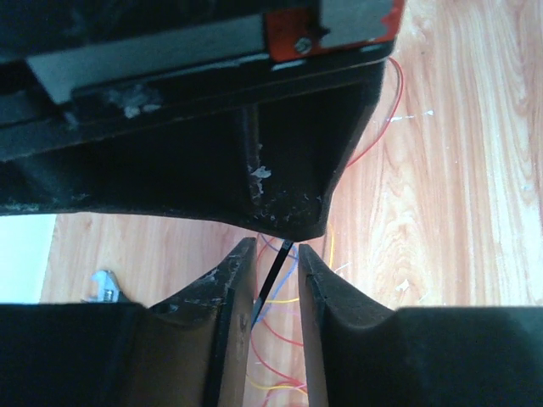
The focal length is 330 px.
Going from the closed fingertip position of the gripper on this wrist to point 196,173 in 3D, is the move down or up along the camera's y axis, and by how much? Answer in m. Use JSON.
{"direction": "up", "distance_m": 0.026}

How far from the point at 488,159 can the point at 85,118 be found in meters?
0.32

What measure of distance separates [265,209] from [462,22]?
0.33 metres

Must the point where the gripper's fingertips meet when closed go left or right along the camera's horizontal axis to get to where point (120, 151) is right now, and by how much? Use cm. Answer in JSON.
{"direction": "left", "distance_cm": 3.1}

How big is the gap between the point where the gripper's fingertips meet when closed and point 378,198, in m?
0.19

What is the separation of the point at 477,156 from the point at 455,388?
30.5 centimetres

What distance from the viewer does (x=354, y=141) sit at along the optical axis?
71mm

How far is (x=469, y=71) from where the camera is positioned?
301mm

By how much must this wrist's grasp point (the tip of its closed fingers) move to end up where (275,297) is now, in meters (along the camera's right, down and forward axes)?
(-0.001, 0.075, 0.192)

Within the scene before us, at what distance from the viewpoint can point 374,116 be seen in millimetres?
333

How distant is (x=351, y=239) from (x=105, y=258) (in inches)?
13.74

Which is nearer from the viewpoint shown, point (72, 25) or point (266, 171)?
point (72, 25)

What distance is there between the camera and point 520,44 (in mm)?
287

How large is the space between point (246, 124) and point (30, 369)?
0.05m

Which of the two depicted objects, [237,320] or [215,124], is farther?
[237,320]

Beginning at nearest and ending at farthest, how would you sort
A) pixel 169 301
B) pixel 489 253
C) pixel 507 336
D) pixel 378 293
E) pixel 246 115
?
pixel 507 336 → pixel 246 115 → pixel 169 301 → pixel 489 253 → pixel 378 293

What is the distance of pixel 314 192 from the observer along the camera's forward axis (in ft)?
0.32

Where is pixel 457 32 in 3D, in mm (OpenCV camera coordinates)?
(173, -166, 313)

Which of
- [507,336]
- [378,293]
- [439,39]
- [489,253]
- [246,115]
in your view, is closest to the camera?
[507,336]

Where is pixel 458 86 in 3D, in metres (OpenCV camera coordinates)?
(0.168, -0.111, 0.303)

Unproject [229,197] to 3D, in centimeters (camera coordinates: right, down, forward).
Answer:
(-1.3, -0.3, 9.0)

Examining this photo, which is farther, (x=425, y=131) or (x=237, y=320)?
(x=425, y=131)

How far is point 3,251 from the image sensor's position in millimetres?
493

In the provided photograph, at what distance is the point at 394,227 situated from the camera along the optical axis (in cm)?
30.3

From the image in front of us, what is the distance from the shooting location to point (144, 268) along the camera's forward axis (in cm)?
42.9

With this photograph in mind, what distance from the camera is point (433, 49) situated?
0.32 metres

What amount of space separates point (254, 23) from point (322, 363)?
0.06 m
